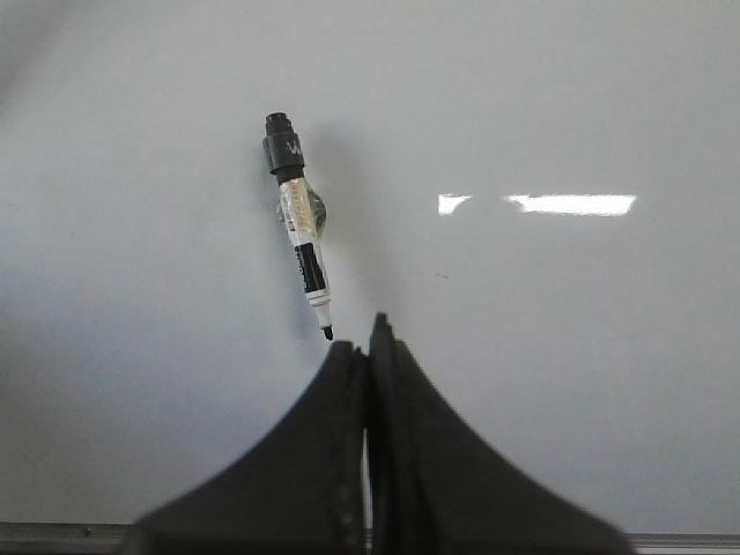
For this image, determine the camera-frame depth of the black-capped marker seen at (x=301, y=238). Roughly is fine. ~0.33m.
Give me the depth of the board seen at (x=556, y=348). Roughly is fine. ~0.35m.
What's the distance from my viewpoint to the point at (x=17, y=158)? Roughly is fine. ~0.37m.
